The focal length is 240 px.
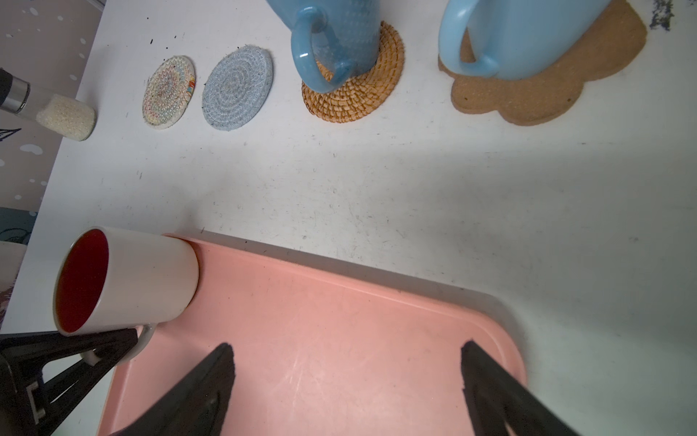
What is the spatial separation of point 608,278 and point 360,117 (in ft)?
0.686

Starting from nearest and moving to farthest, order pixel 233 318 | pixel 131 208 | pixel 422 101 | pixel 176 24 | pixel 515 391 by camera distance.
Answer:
pixel 515 391, pixel 422 101, pixel 233 318, pixel 131 208, pixel 176 24

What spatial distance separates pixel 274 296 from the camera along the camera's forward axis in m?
0.231

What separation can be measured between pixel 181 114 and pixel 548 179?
0.421 meters

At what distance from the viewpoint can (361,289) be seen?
201 mm

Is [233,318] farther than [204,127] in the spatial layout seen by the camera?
No

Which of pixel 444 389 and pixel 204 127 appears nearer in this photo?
pixel 444 389

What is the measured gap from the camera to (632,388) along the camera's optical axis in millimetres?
138

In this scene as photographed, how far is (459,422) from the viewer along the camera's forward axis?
0.162 m

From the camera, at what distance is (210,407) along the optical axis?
0.080 metres

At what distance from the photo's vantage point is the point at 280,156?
0.264 m

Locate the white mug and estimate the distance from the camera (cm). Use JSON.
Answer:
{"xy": [144, 278], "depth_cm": 21.9}

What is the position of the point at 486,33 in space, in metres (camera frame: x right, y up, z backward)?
(0.088, 0.106, -0.152)

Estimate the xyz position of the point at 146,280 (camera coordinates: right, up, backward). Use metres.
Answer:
(-0.180, -0.055, -0.220)

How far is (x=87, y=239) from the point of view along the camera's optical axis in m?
0.226

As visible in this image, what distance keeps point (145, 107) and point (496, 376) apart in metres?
0.497

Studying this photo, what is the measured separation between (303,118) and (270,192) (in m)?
0.081

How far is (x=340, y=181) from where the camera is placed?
0.758 feet
